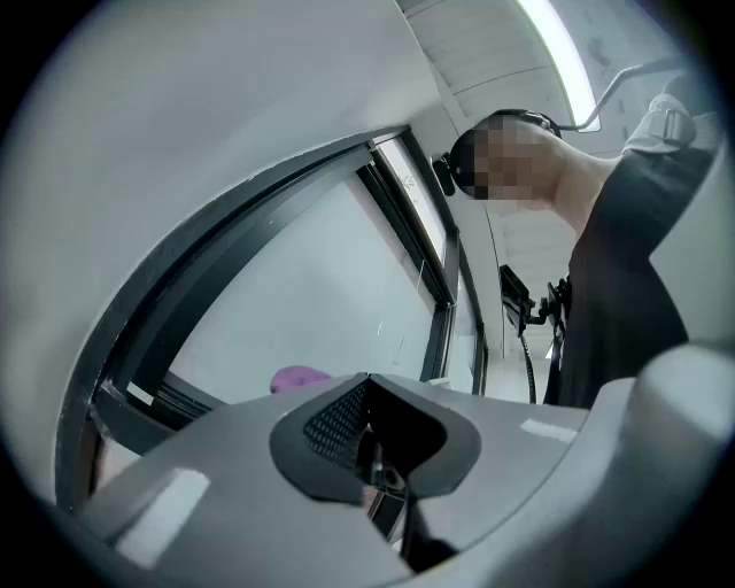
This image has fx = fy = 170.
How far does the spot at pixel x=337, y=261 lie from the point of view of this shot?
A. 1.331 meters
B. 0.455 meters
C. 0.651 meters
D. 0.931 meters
B

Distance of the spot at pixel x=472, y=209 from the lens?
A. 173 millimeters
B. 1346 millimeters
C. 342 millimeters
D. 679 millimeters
B

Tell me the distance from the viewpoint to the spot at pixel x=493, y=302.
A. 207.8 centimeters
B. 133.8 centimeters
A

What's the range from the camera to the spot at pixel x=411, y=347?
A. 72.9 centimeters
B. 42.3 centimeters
A

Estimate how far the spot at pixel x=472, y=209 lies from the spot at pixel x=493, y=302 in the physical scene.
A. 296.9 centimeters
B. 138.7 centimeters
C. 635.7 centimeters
B

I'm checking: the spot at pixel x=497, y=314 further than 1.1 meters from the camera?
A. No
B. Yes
B

